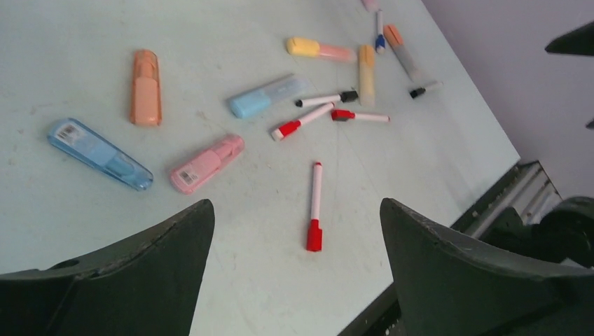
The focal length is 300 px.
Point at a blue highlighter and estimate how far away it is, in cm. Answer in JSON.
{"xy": [71, 136], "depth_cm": 24.2}
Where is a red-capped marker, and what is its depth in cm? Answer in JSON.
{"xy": [314, 232], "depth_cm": 32.1}
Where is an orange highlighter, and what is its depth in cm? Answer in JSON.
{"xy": [145, 113], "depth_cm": 27.8}
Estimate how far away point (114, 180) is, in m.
0.257
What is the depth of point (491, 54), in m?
0.654
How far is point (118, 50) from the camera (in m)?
0.300
